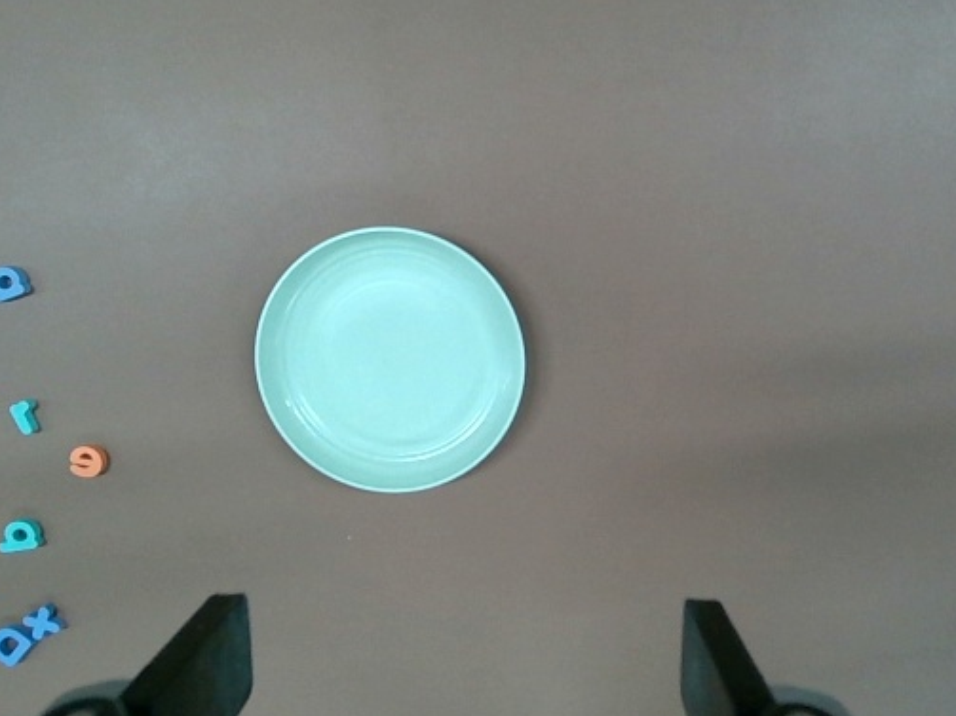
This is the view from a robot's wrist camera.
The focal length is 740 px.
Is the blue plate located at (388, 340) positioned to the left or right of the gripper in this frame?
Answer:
left
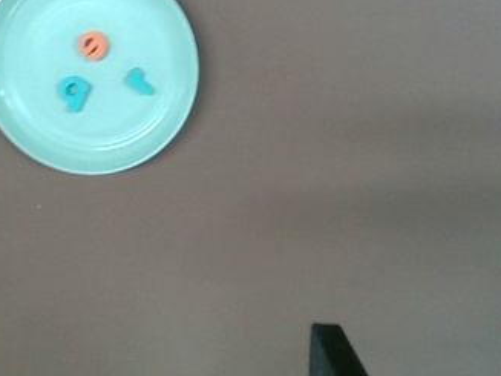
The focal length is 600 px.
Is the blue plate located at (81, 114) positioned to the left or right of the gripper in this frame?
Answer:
left
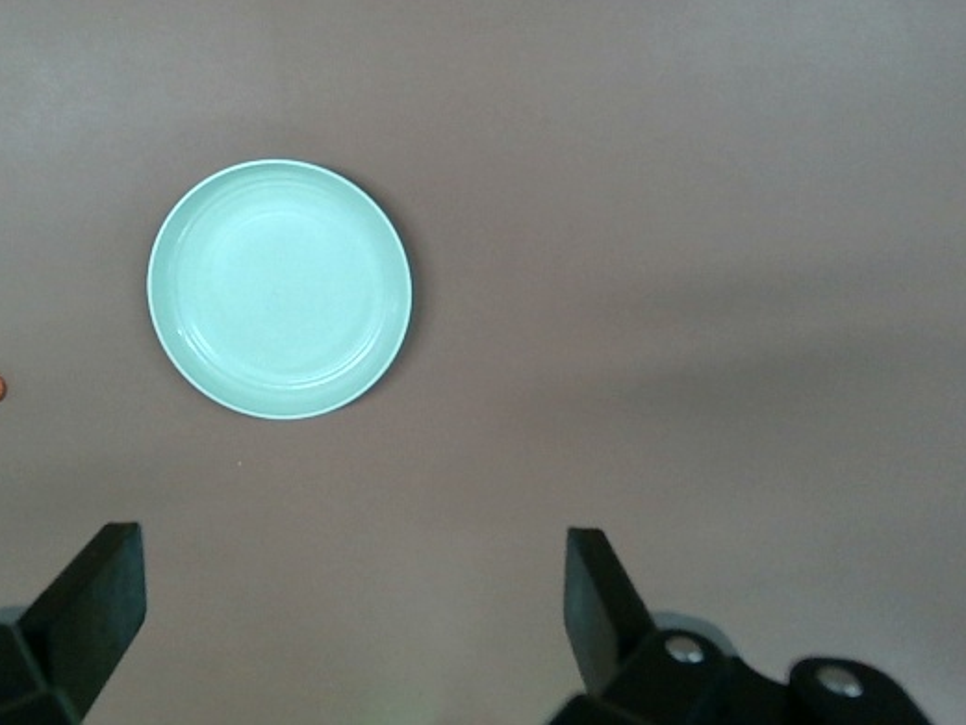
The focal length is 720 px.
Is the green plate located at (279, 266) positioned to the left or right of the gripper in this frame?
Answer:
left
